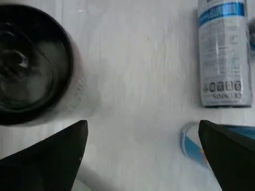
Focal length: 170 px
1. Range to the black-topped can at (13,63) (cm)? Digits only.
7.9
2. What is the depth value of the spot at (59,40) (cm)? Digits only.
7.9
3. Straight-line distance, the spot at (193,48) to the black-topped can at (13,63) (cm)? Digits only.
23.7
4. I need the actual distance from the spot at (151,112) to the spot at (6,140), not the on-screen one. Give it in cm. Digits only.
18.9
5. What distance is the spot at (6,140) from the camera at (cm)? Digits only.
21.3
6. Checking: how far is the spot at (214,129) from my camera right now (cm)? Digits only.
8.9
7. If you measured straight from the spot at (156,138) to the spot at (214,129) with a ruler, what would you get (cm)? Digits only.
15.0
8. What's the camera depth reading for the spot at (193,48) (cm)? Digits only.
25.4
